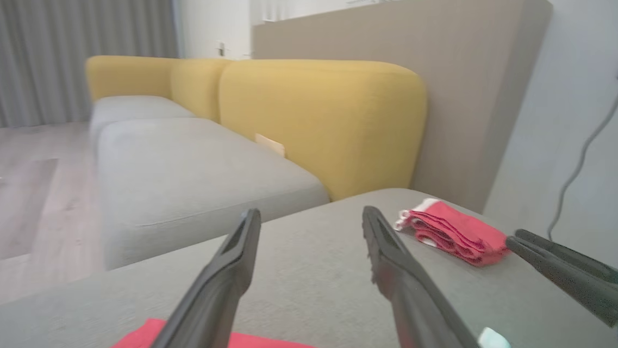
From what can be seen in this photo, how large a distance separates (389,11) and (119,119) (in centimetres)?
139.8

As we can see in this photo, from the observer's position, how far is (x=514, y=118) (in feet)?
2.932

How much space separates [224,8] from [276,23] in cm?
76.7

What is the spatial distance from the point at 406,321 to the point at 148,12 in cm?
395.3

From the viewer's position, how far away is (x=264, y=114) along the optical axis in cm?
115.3

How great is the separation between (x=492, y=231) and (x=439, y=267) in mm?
137

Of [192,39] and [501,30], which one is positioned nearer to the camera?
[501,30]

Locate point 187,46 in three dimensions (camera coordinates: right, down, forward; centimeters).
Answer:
(-132.0, -139.1, 296.3)

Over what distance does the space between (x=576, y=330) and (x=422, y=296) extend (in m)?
0.427

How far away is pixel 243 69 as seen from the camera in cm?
132.7

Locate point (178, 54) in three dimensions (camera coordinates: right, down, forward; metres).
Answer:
(-1.605, -1.478, 3.341)

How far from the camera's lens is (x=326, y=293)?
317 mm

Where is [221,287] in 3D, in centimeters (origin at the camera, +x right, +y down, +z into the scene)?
(-2.3, 3.1, 6.9)

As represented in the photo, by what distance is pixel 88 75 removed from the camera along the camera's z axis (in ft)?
7.442

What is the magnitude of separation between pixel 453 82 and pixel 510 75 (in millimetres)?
148

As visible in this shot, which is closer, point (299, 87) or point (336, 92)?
point (336, 92)

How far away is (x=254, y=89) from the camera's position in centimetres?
120.4

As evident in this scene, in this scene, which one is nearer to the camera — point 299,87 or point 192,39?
point 299,87

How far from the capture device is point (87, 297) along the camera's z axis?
0.298 m

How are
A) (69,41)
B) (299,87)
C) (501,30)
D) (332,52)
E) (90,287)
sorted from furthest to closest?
(69,41)
(332,52)
(299,87)
(501,30)
(90,287)

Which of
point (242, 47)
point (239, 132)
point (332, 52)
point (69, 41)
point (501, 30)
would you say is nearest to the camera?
point (501, 30)

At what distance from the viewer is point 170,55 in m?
3.295

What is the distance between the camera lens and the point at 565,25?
2.555 ft
